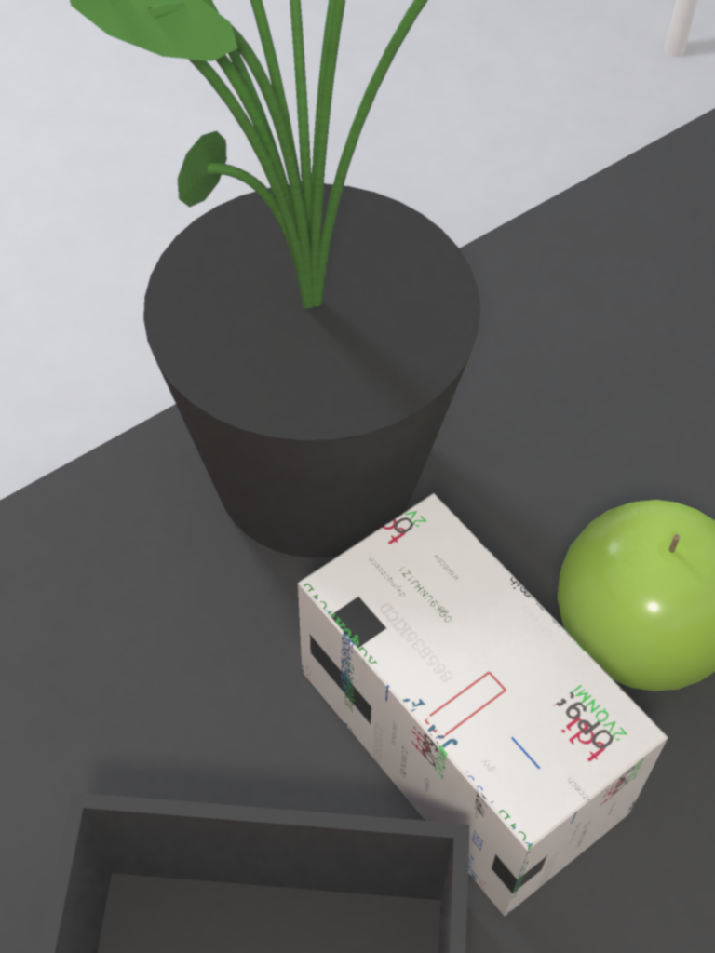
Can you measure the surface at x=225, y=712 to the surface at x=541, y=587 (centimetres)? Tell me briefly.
Straight line: 15.1 cm.
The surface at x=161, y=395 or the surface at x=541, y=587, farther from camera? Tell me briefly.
My answer is the surface at x=161, y=395.
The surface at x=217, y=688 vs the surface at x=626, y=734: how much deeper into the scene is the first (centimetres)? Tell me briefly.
The gap is 9.5 cm.
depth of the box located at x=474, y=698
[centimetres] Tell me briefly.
49.8 cm or so.
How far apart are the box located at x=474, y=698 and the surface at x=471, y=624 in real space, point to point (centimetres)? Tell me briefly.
About 3.0 cm, straight-line.
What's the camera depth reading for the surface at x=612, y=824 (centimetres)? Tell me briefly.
Its depth is about 54.6 cm.
